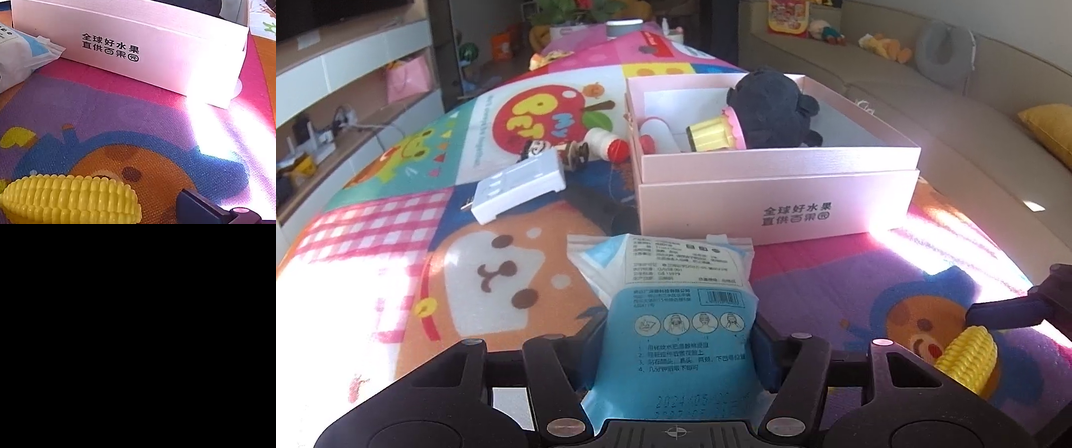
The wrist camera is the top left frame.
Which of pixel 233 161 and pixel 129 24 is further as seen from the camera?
pixel 129 24

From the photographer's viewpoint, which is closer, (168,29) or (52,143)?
(52,143)

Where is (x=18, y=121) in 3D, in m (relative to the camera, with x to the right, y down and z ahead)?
(-0.080, 0.006, 0.190)

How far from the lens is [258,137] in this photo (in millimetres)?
211

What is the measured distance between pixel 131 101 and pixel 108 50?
4.6 cm

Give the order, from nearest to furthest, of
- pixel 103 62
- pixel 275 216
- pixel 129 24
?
pixel 275 216 < pixel 129 24 < pixel 103 62

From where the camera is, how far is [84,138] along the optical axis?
187 millimetres

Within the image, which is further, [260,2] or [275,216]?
[260,2]

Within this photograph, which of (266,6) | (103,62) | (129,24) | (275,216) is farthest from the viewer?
(266,6)

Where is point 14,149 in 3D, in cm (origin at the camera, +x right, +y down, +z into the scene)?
(-7.4, 2.3, 17.1)

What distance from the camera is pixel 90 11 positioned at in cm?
21.7

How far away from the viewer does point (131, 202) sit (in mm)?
126

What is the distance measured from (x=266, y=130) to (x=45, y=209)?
0.569 feet

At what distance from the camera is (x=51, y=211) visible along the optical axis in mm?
116

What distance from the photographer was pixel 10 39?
0.194m

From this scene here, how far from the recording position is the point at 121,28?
0.712ft

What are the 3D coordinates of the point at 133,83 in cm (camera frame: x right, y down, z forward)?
(-0.3, -2.3, 23.9)

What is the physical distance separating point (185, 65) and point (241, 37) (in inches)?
1.83

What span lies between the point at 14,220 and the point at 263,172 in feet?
0.500

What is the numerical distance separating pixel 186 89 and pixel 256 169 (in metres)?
0.081

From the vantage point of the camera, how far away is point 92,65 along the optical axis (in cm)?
24.8

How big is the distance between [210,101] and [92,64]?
0.332 feet

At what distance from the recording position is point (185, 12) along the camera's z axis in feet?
0.640
